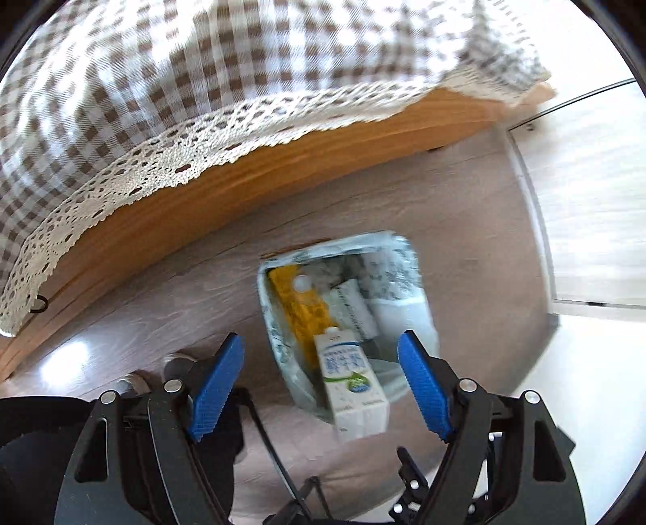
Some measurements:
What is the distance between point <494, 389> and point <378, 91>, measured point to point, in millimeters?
1022 millimeters
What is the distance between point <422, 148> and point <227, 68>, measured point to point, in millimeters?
532 millimeters
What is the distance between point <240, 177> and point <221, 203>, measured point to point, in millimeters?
68 millimeters
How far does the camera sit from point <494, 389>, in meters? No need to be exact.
0.70 meters
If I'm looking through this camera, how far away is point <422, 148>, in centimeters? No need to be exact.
49 centimeters
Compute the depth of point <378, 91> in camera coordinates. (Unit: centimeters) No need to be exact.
11 centimeters
